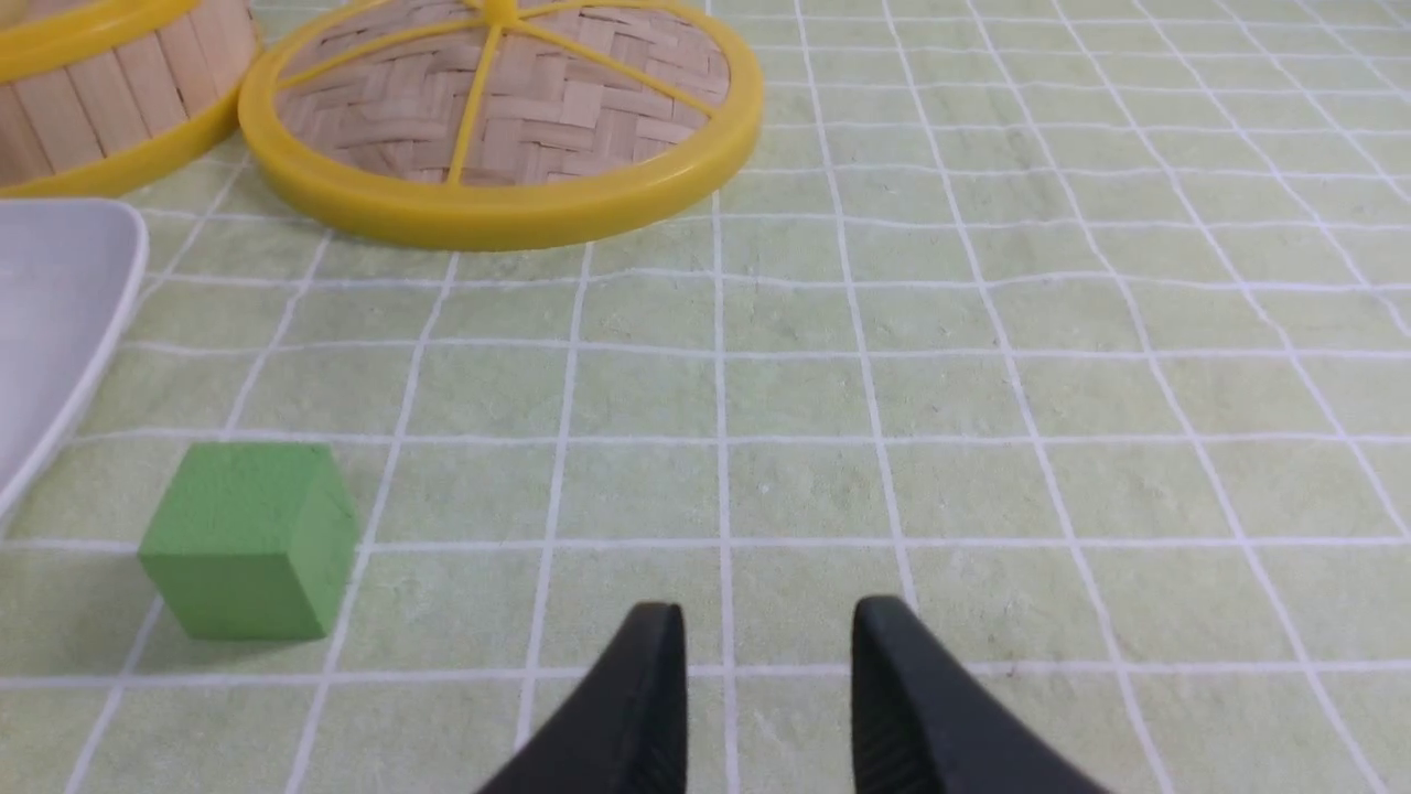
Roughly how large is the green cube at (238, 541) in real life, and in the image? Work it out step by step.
Actual size ≈ 5.7 cm
Opposite edges: (141, 541), (358, 541)
Size in pixels = 358 - 141 = 217 px
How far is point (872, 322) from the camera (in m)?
0.36
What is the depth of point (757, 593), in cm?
26.7
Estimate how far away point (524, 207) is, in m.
0.38
